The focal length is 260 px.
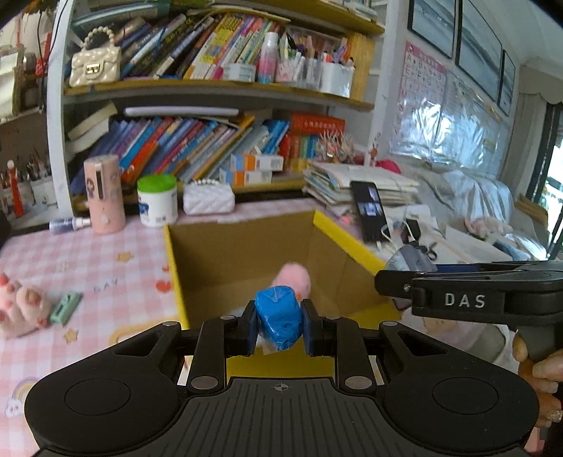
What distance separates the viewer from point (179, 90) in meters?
0.58

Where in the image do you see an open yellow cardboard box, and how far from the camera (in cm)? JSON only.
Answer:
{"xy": [347, 238], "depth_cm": 36.1}

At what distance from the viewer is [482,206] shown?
1629 mm

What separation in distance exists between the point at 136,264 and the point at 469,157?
253.2 cm

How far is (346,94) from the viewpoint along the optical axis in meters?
0.70

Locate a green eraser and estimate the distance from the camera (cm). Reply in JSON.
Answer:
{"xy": [64, 307], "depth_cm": 28.3}

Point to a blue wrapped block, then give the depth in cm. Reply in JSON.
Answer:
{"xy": [278, 322], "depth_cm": 12.1}

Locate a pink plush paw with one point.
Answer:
[21, 310]

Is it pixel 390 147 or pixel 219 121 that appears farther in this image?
pixel 390 147

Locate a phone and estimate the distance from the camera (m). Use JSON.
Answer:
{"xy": [369, 211], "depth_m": 0.598}

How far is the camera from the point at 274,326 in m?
0.12

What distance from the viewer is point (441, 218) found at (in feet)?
4.15

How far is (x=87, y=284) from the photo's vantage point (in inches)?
13.92

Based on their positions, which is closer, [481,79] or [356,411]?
[356,411]

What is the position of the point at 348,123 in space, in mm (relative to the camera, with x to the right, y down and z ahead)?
(246, -450, 900)

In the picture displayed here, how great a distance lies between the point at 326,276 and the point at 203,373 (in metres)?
0.37

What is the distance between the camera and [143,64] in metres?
0.46

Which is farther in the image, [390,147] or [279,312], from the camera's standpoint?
[390,147]

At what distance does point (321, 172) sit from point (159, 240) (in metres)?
0.46

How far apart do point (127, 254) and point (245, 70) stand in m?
0.50

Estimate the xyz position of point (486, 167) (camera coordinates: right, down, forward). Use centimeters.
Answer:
(216.9, -80.2, 210.7)

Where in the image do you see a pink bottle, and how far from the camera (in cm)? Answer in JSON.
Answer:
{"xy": [103, 193], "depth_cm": 44.5}

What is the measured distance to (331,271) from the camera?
407 mm
